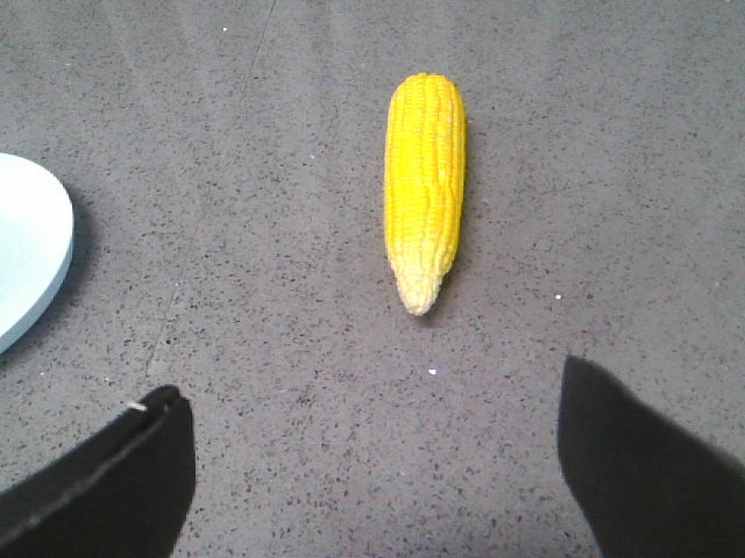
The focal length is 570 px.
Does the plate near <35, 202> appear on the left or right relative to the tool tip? left
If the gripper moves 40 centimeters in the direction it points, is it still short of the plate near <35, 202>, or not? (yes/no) no
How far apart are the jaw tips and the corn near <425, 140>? 0.253 meters
